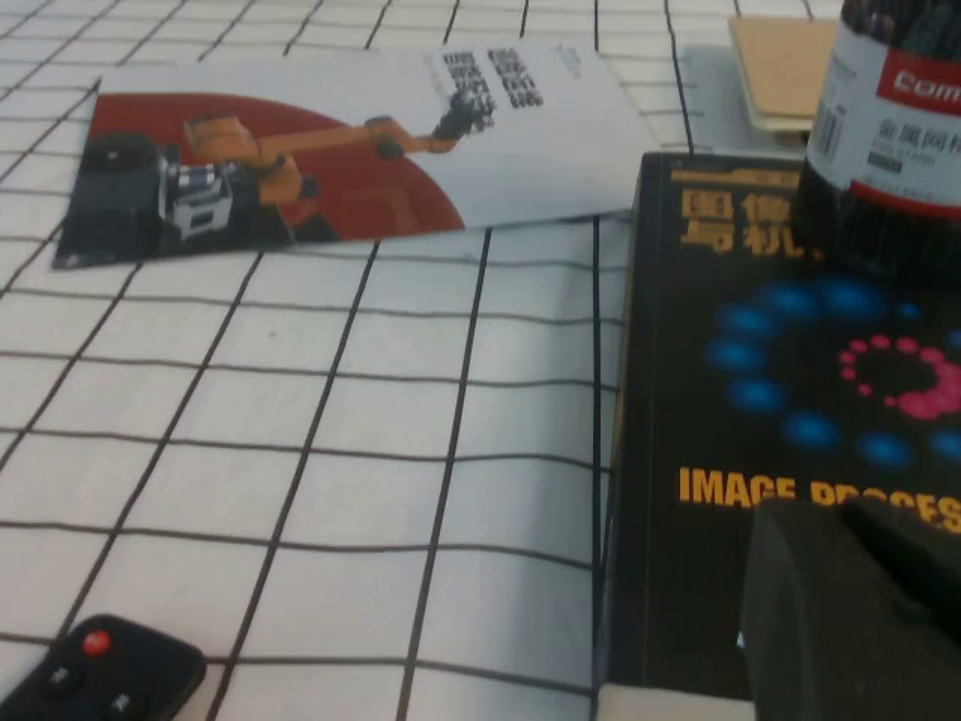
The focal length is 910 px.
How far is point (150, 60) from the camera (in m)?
0.542
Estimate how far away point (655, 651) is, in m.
0.202
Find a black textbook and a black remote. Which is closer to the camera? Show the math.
Black textbook: at (751, 376), depth ~ 27.3 cm
Black remote: at (98, 676), depth ~ 22.4 cm
Compare the depths: 22.4 < 27.3
Answer: black remote
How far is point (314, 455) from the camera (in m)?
0.291
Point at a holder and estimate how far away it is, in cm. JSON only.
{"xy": [894, 107], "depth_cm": 28.2}
